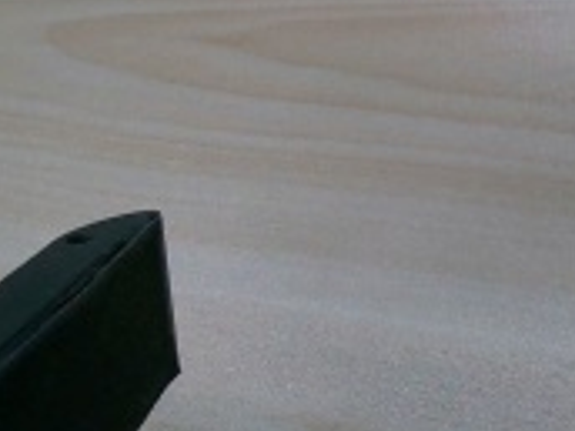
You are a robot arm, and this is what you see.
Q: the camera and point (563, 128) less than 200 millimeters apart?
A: yes
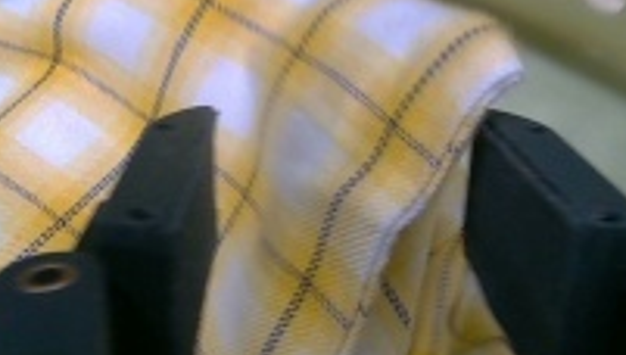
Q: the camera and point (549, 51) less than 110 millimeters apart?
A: no
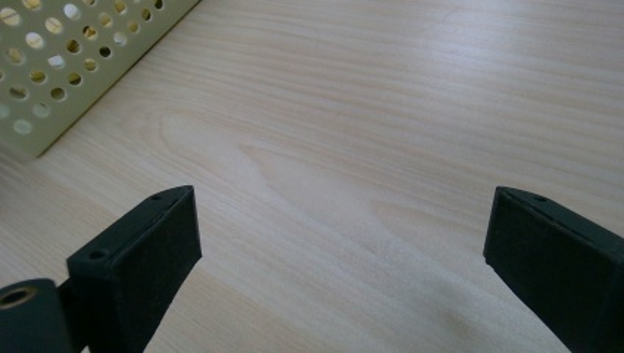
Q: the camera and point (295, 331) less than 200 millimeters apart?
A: yes
